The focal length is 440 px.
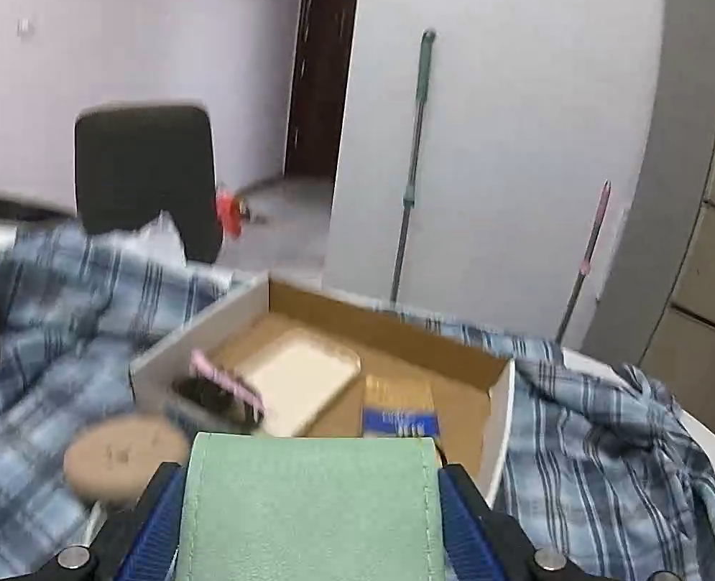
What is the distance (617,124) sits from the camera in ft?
3.631

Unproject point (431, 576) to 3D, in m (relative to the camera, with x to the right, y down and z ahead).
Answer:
(0.020, 0.067, 0.089)

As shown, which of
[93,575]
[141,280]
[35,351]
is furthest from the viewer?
[141,280]

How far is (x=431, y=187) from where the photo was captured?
134.4 cm

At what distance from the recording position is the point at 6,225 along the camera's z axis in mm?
432

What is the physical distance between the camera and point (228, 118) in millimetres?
2965

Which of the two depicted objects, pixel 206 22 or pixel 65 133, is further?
pixel 206 22

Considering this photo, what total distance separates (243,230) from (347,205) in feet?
5.036

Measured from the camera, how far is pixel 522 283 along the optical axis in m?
1.373

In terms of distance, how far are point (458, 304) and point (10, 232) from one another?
4.239 feet

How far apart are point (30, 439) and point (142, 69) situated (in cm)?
232.7

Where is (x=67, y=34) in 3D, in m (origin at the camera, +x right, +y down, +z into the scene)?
(-1.186, -1.188, 1.374)

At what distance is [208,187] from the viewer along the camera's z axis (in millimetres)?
1110

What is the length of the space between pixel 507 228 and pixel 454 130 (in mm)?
341

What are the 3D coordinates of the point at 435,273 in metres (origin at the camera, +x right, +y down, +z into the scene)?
(0.255, -0.060, 1.441)

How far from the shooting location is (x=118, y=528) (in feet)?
0.232

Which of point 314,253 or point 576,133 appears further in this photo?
point 314,253

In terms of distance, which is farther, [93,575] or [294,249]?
[294,249]

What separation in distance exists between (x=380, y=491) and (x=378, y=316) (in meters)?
0.282

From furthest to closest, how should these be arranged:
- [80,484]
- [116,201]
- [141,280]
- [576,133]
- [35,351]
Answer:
[576,133] → [116,201] → [141,280] → [35,351] → [80,484]

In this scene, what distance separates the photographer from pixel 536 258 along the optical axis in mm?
1331

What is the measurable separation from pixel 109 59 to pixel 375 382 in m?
2.175

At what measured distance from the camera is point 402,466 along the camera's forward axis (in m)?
0.109
